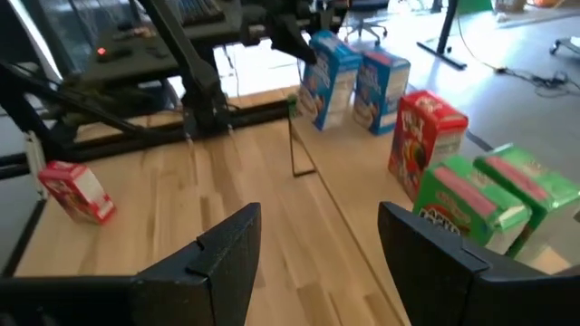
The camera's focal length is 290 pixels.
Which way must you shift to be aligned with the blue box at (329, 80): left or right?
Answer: My answer: right.
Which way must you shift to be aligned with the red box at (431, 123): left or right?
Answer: My answer: right.
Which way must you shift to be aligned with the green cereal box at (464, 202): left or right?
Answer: My answer: right.
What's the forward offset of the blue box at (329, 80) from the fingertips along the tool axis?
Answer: Something like 31.9 centimeters.
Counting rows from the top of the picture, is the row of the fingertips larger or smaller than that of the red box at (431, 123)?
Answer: The row number is larger for the fingertips.
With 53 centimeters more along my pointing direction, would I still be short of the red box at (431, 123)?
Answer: No.
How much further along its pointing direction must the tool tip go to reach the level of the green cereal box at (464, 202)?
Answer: 10.9 centimeters.
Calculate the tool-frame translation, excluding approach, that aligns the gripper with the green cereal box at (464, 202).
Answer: Move the gripper 12.2 centimeters right and 5.4 centimeters down.
